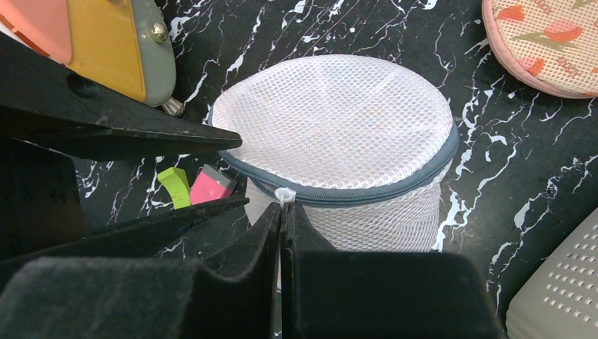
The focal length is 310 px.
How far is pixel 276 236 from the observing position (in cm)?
10.5

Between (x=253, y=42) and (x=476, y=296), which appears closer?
(x=476, y=296)

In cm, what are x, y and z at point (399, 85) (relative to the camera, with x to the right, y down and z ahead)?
(6.3, -5.5, 19.3)

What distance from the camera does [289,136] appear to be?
18.4 centimetres

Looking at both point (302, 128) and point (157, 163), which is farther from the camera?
point (157, 163)

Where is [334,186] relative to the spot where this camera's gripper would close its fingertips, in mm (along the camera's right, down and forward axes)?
(27, -10, 12)

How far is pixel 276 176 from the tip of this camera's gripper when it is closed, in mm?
21

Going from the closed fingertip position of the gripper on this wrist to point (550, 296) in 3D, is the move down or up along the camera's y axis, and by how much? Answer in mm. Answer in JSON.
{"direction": "down", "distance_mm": 76}

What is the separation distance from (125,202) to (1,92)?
0.393 m

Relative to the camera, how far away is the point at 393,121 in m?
0.180

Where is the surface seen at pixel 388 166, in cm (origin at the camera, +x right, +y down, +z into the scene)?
(4.8, -0.3, 16.6)

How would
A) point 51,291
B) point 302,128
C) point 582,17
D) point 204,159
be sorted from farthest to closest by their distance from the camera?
point 204,159, point 582,17, point 302,128, point 51,291

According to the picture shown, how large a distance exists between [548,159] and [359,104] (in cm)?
23.0

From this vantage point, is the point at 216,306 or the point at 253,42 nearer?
the point at 216,306

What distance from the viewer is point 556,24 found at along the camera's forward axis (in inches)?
10.78

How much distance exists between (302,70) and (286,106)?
0.031 m

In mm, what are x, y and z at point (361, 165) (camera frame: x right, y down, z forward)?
(34, -4, 168)

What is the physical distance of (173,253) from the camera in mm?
389

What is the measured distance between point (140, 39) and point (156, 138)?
0.295 m

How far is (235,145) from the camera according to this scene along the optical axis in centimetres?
16.2

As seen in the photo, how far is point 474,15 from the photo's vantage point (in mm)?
332

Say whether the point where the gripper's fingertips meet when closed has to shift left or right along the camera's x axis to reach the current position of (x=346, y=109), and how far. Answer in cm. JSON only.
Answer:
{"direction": "right", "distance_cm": 3.7}

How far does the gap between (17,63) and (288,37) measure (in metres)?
0.349

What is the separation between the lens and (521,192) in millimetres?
294

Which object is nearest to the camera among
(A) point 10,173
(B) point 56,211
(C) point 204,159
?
(A) point 10,173

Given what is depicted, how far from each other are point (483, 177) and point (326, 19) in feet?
0.849

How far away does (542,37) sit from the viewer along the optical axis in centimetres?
27.4
